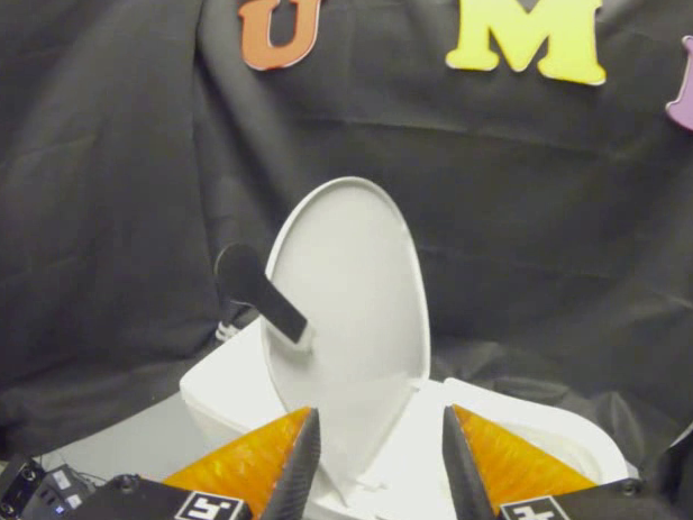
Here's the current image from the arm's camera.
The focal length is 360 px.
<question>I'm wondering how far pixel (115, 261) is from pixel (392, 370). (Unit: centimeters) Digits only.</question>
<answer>101.8</answer>
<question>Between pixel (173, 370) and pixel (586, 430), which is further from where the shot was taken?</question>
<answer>pixel (173, 370)</answer>
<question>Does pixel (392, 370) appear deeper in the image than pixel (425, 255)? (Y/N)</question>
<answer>N.</answer>
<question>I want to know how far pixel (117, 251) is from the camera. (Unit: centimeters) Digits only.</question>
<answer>103.6</answer>
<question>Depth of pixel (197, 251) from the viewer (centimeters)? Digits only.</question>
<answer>128.3</answer>
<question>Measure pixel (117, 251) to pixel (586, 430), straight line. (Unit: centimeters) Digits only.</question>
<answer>138.5</answer>
